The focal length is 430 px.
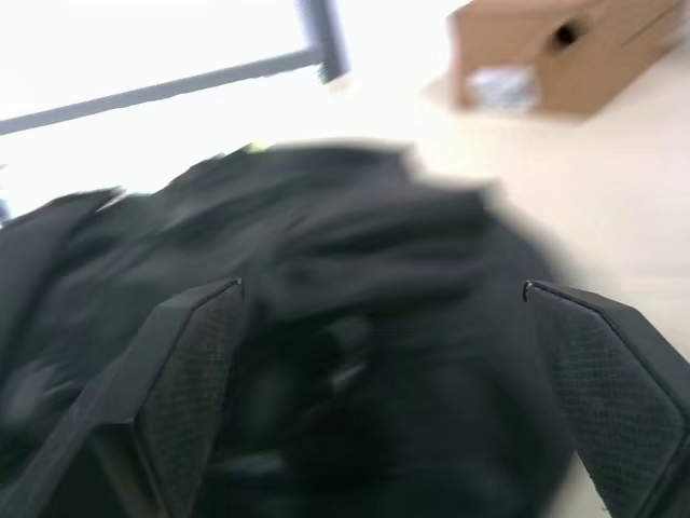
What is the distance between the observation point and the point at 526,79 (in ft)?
1.154

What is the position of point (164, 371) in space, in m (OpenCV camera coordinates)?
(-0.027, 0.017, 0.063)

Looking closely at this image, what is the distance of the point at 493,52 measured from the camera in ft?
1.186

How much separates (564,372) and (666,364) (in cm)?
2.5

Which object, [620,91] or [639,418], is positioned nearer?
[639,418]

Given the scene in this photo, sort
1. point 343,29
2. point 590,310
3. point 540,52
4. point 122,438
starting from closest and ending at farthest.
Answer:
point 122,438 < point 590,310 < point 540,52 < point 343,29

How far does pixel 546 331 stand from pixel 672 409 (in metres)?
0.036

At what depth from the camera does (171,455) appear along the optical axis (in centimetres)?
6.4

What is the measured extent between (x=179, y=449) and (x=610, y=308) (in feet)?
0.254

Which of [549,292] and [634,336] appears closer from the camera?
[634,336]

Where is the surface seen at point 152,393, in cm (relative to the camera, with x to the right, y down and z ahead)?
(-2.7, 1.9, 6.0)

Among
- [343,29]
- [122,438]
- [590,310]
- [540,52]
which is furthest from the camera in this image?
[343,29]

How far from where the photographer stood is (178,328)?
70 millimetres

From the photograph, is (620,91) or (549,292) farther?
(620,91)

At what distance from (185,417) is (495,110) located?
0.394 metres

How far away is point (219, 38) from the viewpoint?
0.803 m

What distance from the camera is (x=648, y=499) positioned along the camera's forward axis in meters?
0.062

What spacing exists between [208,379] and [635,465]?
7.2 cm

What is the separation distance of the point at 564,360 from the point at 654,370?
0.025m

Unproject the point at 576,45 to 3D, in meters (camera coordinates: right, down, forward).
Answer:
(0.177, -0.164, 0.324)

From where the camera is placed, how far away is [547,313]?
9.3cm

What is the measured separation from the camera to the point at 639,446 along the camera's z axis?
0.064m

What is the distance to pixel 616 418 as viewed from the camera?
6.9 centimetres
